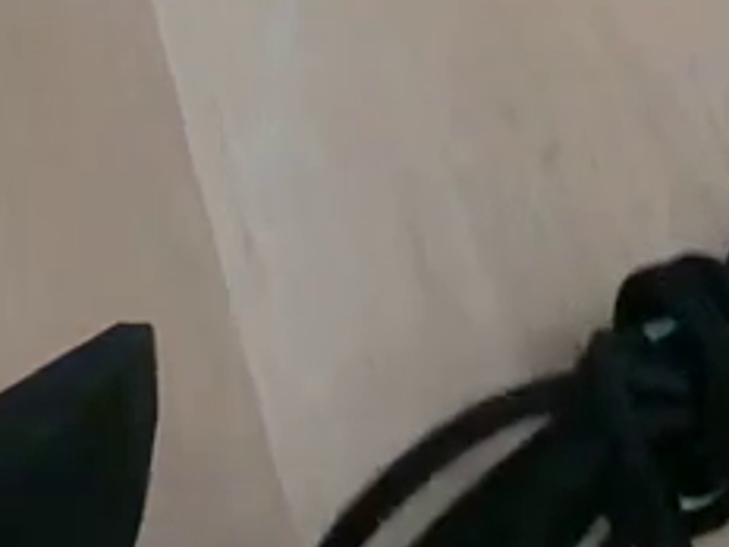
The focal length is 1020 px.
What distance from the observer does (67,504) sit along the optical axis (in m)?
0.080

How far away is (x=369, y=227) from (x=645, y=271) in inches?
1.82

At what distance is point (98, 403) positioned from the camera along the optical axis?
8.6 cm

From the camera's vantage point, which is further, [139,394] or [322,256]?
[322,256]

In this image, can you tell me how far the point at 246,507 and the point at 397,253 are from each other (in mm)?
49

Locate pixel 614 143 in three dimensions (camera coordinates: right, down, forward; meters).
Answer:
(0.046, -0.024, 0.190)

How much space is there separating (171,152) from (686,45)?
0.341 feet

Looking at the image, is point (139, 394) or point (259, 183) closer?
point (139, 394)

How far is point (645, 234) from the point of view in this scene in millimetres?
185

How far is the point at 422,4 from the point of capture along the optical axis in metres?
0.192

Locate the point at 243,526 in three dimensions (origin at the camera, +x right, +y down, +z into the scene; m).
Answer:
(-0.018, 0.038, 0.156)

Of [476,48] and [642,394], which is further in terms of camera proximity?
[476,48]

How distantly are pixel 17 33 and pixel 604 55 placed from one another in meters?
0.110

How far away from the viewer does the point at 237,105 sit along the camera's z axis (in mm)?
177

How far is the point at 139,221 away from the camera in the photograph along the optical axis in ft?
0.548

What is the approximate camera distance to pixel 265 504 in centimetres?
15.7

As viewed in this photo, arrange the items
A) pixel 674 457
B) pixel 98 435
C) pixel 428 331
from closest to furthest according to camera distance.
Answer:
1. pixel 98 435
2. pixel 674 457
3. pixel 428 331

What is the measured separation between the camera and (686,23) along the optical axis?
203 millimetres

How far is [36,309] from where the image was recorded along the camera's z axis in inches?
6.27

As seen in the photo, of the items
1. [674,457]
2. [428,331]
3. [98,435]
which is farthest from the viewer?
[428,331]

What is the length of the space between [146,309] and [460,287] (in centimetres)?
5.3

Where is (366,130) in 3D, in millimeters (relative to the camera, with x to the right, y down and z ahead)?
(0, -26, 181)
